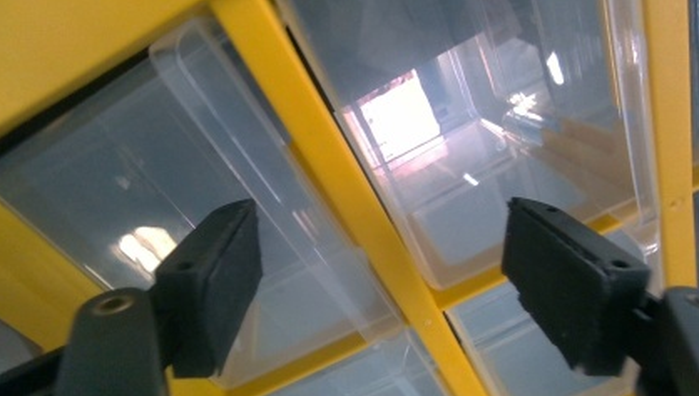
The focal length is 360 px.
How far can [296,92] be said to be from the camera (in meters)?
0.09

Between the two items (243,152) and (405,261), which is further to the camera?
(405,261)

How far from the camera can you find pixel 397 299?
0.13 metres

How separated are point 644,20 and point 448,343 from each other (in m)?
0.12

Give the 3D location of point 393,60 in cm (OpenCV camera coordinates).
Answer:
(1.3, -4.1, 10.9)

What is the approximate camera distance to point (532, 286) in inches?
3.42

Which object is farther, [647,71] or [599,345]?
[647,71]

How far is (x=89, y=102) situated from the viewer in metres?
0.10

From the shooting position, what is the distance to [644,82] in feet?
0.33

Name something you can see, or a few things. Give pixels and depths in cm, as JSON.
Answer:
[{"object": "yellow divider bar", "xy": [362, 206], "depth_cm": 10.9}]

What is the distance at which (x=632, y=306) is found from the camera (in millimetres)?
66

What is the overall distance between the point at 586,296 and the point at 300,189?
0.07 m

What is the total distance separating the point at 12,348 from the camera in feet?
0.35

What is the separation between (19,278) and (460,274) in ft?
0.46

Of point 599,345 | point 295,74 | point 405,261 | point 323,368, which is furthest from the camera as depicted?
point 323,368

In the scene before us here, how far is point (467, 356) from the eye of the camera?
0.510ft

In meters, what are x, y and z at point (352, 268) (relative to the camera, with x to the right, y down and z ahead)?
(0.001, 0.023, 0.118)

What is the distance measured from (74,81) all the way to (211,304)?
59mm
